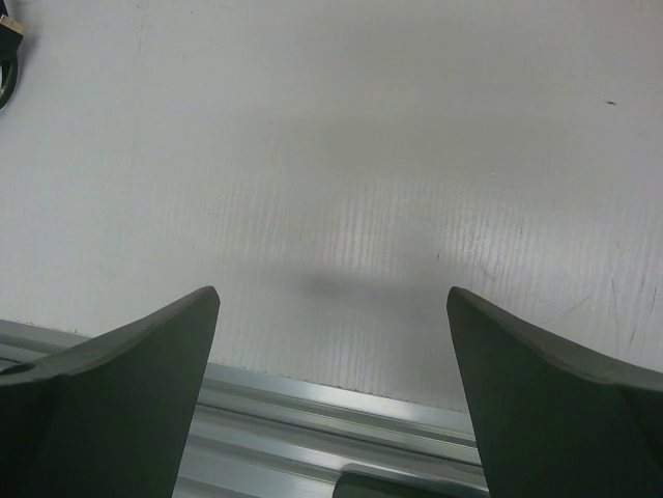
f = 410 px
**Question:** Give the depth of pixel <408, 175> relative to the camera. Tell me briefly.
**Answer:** Maybe 233 millimetres.

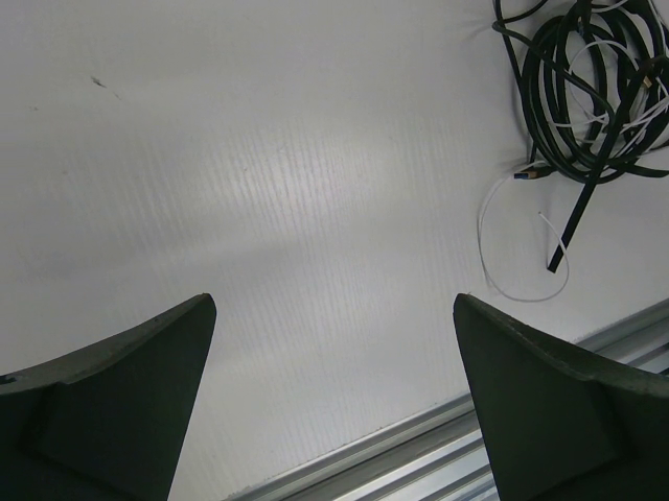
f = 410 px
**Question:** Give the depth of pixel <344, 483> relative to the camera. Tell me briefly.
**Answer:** Maybe 308 millimetres.

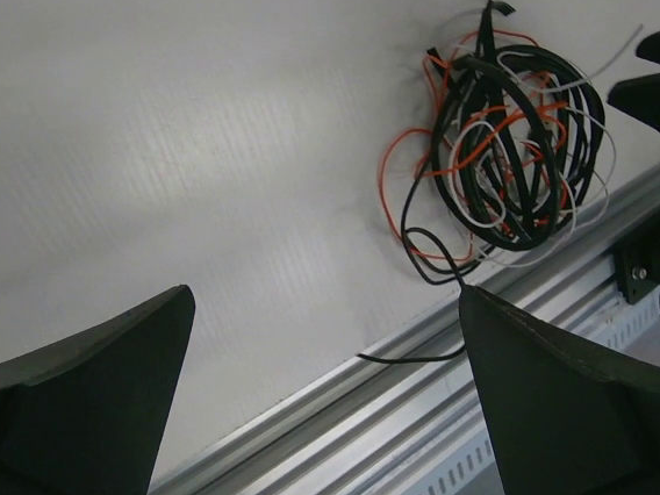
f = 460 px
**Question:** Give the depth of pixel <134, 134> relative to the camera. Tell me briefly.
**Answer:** Maybe 233 millimetres.

